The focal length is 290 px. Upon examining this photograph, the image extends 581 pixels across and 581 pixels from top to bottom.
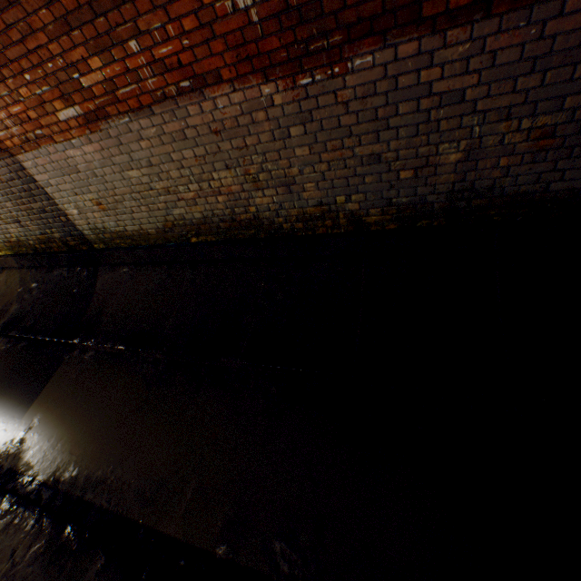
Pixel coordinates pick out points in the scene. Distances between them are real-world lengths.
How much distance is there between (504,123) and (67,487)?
5.01 metres

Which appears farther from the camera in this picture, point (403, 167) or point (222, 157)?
point (222, 157)

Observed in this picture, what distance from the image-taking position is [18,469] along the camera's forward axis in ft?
10.3

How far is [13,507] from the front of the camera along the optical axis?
8.87 feet

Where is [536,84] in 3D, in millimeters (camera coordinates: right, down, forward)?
(1707, -1424, 2012)

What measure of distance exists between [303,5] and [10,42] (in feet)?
9.12

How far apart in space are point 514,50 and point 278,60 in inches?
64.4

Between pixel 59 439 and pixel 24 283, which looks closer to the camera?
pixel 59 439

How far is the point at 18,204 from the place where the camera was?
4621 millimetres

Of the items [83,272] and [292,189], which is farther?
[83,272]

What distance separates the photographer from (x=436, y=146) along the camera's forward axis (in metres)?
2.46

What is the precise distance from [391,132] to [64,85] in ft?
10.6

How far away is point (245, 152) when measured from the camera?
2.95m

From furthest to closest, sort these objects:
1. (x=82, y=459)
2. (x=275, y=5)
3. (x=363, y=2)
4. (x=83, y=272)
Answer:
(x=83, y=272) → (x=82, y=459) → (x=275, y=5) → (x=363, y=2)

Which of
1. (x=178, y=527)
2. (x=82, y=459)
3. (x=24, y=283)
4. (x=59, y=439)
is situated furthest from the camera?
(x=24, y=283)

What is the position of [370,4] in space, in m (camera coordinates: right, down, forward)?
(0.53, -1.90, 1.93)

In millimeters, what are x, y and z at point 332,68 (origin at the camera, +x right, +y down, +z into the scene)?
(326, -1716, 2246)

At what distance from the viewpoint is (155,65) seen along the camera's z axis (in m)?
2.55

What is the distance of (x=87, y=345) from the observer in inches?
164

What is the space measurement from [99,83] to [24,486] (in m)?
4.10

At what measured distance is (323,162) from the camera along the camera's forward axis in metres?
2.81

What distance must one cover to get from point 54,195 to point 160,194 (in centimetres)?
187

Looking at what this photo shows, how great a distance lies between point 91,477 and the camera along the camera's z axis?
112 inches
